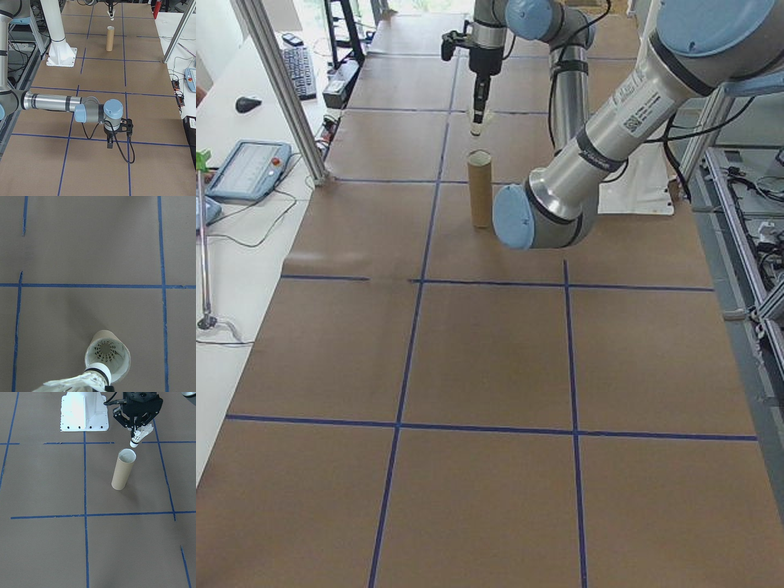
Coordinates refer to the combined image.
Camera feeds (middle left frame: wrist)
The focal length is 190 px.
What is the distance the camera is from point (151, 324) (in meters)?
0.500

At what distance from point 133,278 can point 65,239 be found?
218 millimetres

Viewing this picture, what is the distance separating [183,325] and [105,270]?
24.4 cm

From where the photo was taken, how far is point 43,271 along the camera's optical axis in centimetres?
52.8

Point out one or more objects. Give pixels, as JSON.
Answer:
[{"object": "shuttlecock", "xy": [81, 383]}, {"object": "tube", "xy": [122, 367]}]

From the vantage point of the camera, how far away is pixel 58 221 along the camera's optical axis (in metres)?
0.549

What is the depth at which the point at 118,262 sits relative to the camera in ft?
1.726

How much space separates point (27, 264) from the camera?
53.2 cm

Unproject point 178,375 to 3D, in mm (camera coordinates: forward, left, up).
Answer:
(476, -197, -201)

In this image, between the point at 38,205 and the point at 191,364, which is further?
the point at 38,205

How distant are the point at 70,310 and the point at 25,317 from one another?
12.3 centimetres

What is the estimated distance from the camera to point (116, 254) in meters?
0.529

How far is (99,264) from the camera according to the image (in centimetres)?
52.7

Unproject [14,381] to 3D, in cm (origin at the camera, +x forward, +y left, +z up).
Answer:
(48.0, 21.5, -22.4)

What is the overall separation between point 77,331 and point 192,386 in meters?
0.311

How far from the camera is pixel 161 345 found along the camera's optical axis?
0.490m
